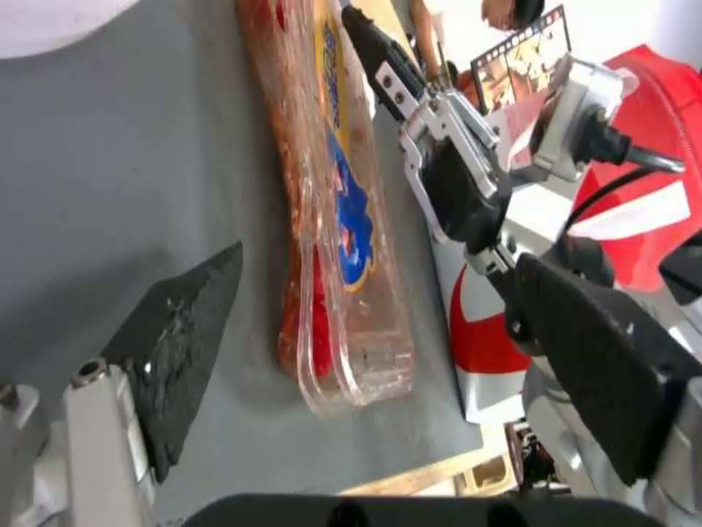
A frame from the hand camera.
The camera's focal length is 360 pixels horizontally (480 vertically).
Input: Let me check the distance from the spot at pixel (278,216) to the spot at pixel (246,392).
1: 12 in 2: 6 in 3: 3 in 4: 24 in
Output: 3
Input: Let me check the distance from the spot at pixel (80,247) to the spot at pixel (94,405). Answer in inches. Round it.
Output: 2 in
Input: Let me check the distance from the spot at pixel (180,293) to the spot at pixel (484,86).
1: 30 in 2: 63 in
Output: 2
